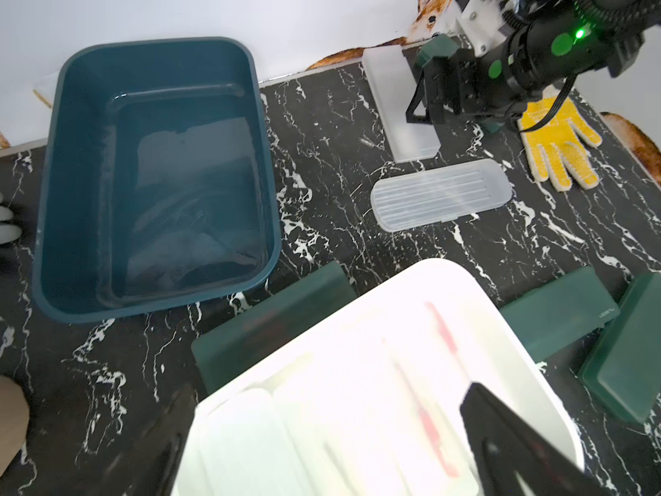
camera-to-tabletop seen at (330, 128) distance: 454 millimetres
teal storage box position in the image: (51, 172)
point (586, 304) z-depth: 371 millimetres
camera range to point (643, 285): 392 millimetres
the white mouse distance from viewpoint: white mouse not found
